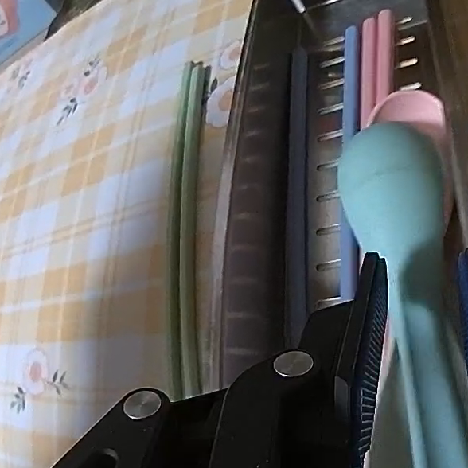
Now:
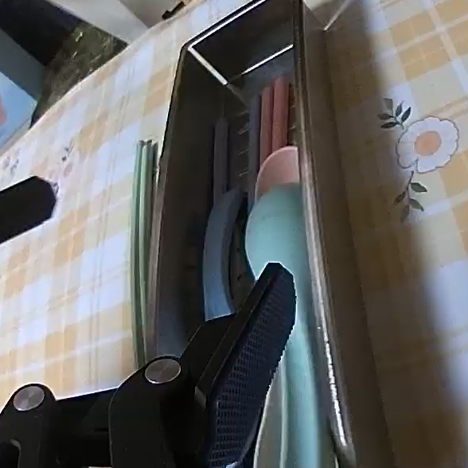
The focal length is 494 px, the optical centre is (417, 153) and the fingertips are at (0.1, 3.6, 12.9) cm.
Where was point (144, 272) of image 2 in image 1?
[188, 212]
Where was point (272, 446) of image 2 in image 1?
[395, 453]
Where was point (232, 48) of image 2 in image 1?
out of view
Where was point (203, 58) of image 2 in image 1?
out of view
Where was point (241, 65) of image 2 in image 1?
out of view
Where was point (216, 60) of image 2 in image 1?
out of view
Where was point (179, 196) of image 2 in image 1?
[255, 127]
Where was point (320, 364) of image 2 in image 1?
[455, 353]
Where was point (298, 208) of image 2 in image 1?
[429, 164]
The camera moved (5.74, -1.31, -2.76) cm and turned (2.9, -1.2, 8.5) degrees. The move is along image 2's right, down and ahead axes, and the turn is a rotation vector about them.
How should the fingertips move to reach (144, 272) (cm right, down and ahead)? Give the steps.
In image 1: (188, 212)
Lens distortion: too large to triangulate
Depth ≈ 25.4 cm
Right of the camera ≈ -16.2 cm
Down from the camera ≈ 7.0 cm
From the fingertips = (right, down, depth) − fingertips = (-16.2, 7.0, 25.4) − (0.1, 3.6, 12.9) = (-16.3, 3.4, 12.5) cm
Between the fingers? no
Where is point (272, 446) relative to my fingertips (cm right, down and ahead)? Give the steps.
In image 1: (395, 453)
Lens distortion: too large to triangulate
Depth ≈ 13.7 cm
Right of the camera ≈ -4.8 cm
Down from the camera ≈ 9.7 cm
From the fingertips = (right, down, depth) − fingertips = (-4.8, 9.7, 13.7) − (0.1, 3.6, 12.9) = (-4.9, 6.1, 0.8) cm
Between the fingers? no
